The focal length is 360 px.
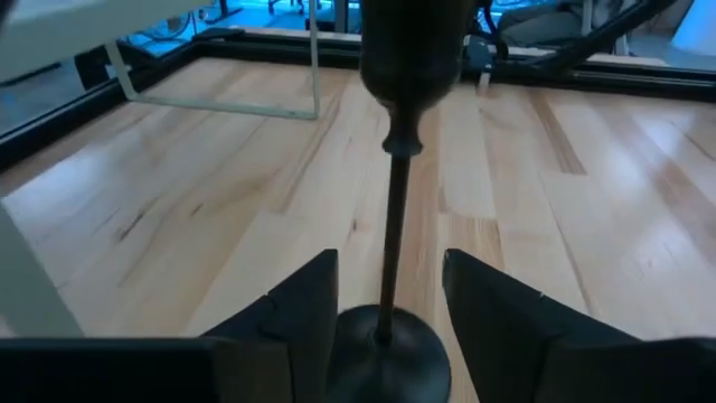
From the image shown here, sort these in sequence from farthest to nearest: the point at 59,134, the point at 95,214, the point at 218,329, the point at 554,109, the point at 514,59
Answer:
the point at 514,59
the point at 554,109
the point at 59,134
the point at 95,214
the point at 218,329

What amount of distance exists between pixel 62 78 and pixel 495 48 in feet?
12.418

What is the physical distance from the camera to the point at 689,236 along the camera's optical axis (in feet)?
0.867

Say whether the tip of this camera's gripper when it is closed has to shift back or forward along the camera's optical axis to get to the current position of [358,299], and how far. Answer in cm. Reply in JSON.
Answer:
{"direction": "forward", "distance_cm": 10.6}

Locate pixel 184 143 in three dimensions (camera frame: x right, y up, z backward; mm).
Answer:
(-173, 60, -353)

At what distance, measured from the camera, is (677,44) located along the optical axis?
3669 millimetres

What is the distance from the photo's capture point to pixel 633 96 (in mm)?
476

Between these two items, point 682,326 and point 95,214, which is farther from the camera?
point 95,214

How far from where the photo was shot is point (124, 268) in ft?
0.753

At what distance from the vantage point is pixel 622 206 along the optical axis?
292 mm

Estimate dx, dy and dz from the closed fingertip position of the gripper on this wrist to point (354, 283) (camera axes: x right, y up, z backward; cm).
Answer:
(-1.4, -2.9, -11.5)

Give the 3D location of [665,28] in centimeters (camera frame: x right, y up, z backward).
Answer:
(361.9, 210.0, -425.7)

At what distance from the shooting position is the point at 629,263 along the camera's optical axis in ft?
0.795

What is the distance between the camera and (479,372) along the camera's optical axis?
0.082 m

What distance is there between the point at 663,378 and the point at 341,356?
0.148m

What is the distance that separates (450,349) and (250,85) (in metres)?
0.414

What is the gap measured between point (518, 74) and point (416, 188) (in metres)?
0.301

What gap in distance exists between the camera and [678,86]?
0.462 meters

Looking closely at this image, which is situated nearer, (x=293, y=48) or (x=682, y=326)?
(x=682, y=326)

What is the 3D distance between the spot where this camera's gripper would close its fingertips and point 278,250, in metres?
0.151

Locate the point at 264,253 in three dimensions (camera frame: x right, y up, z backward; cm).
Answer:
(-6.4, -3.2, -24.3)

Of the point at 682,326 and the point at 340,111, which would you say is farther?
the point at 340,111

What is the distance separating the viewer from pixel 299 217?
0.892 ft

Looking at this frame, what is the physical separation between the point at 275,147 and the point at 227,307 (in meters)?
0.183

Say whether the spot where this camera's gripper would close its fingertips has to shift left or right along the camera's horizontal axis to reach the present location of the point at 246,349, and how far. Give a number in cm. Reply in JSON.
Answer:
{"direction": "left", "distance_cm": 2.3}

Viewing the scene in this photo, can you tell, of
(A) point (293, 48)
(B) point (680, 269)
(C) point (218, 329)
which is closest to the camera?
(C) point (218, 329)

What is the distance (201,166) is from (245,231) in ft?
0.337
